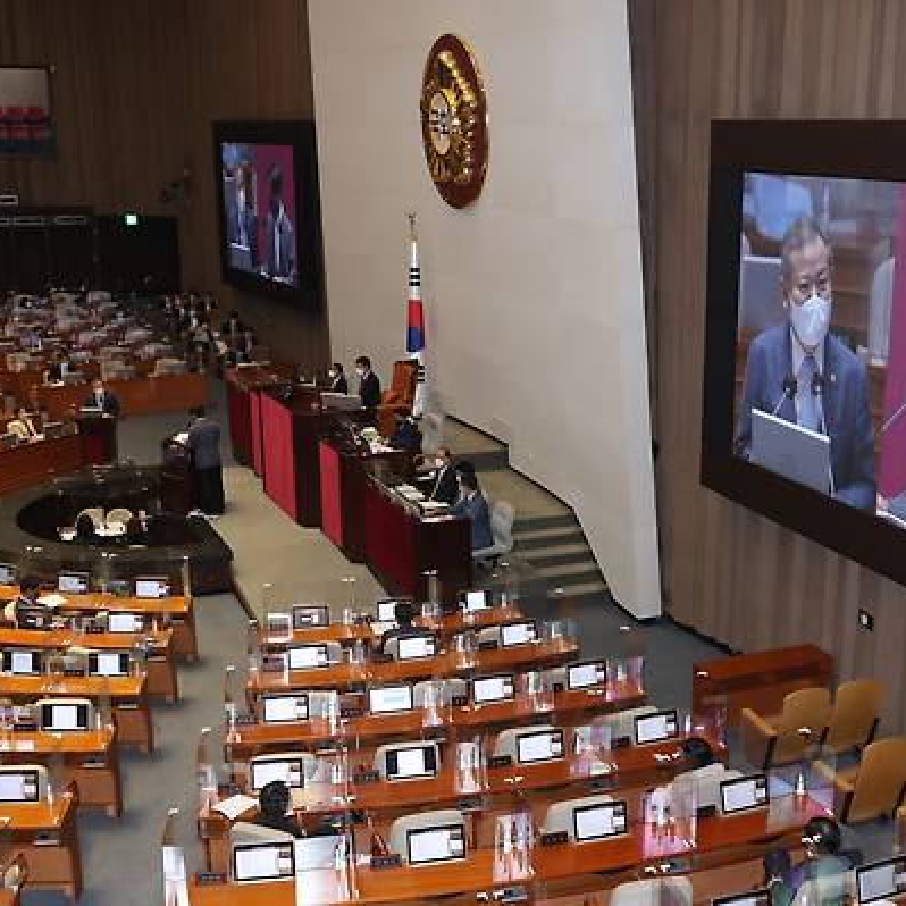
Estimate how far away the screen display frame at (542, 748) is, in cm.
920.3
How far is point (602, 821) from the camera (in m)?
8.016
